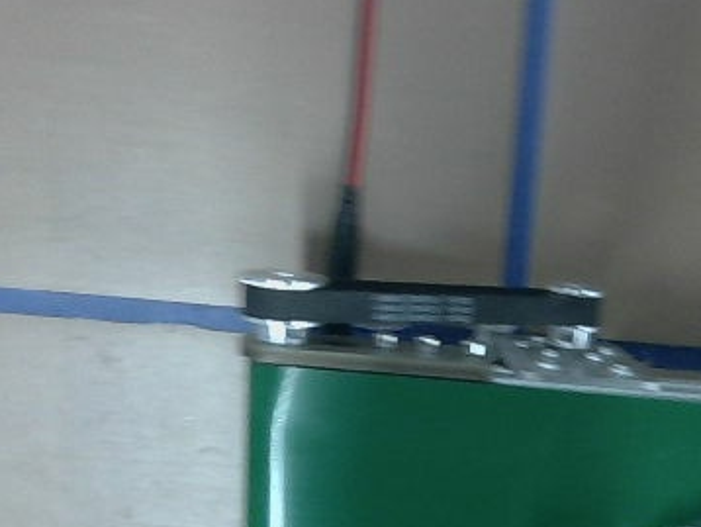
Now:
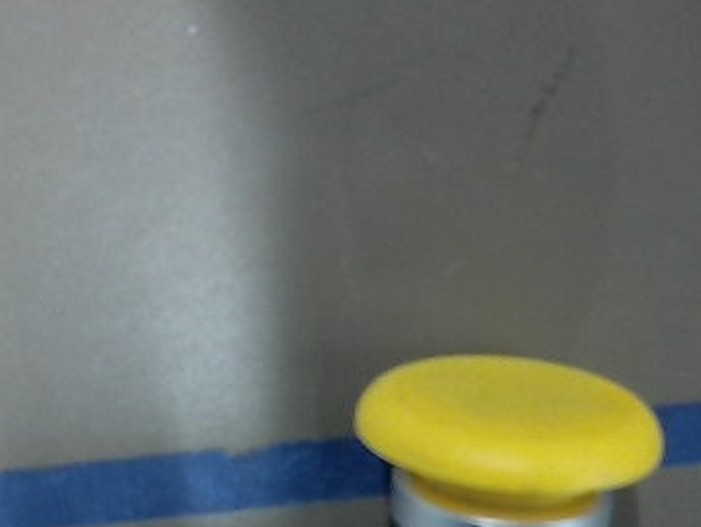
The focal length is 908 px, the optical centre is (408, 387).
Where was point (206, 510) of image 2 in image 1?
out of view
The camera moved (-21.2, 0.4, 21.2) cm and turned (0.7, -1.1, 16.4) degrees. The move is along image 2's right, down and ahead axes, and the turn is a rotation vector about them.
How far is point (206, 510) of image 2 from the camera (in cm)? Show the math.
In image 1: out of view, so can't triangulate
Depth by eye ≈ 13.8 cm
